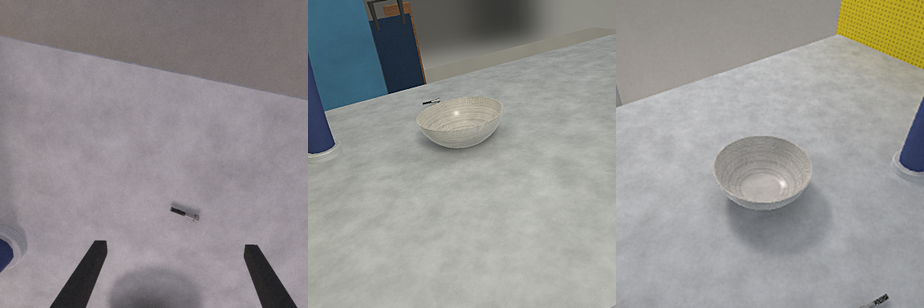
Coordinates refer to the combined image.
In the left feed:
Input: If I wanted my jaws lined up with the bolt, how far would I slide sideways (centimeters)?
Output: right: 1.8
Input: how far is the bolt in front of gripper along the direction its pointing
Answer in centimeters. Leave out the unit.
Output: 21.4
